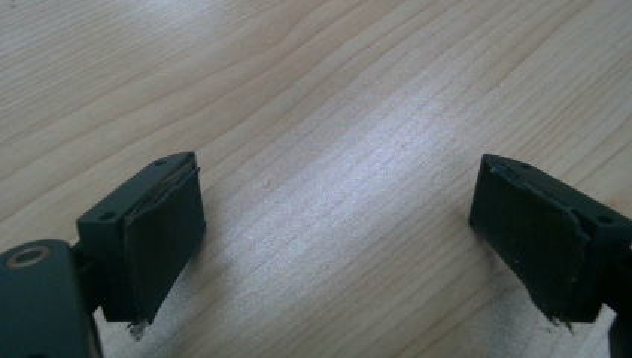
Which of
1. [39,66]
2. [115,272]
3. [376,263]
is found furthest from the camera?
[39,66]

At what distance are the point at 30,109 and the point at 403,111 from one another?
0.134 metres

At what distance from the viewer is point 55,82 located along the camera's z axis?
0.120m

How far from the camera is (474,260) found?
9.8 centimetres

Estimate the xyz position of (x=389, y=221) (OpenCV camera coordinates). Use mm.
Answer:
(23, 13, 102)

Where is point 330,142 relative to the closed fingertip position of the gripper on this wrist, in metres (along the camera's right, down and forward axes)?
(-0.005, -0.015, 0.001)

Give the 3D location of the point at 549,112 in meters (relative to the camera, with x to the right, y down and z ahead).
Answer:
(0.087, -0.025, 0.120)

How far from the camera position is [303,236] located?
0.325ft

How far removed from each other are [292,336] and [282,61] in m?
0.097

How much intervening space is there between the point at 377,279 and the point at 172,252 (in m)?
0.057

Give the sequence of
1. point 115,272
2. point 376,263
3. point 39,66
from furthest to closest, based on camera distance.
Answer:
point 39,66, point 376,263, point 115,272

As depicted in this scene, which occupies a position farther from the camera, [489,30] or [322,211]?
[489,30]

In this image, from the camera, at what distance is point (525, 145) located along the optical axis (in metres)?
0.114

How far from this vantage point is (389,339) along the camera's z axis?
0.088 m

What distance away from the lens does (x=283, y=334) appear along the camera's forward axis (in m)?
0.088

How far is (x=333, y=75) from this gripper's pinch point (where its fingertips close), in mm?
44

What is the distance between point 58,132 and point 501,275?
15.3cm

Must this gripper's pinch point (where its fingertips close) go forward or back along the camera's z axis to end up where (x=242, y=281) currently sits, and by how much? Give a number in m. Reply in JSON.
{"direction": "back", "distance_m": 0.018}

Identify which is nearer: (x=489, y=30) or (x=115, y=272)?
(x=115, y=272)

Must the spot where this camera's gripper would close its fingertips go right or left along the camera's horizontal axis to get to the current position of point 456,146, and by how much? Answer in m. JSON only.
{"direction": "right", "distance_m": 0.039}

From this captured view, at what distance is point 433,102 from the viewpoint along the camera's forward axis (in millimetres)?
120

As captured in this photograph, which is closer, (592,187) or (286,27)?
(592,187)

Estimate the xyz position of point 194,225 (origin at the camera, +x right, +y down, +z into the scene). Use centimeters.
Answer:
(-3.3, 1.3, 8.8)

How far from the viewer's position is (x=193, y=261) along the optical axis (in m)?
0.096

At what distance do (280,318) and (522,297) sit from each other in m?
0.070

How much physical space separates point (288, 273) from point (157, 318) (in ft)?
0.125

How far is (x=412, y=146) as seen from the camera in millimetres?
113
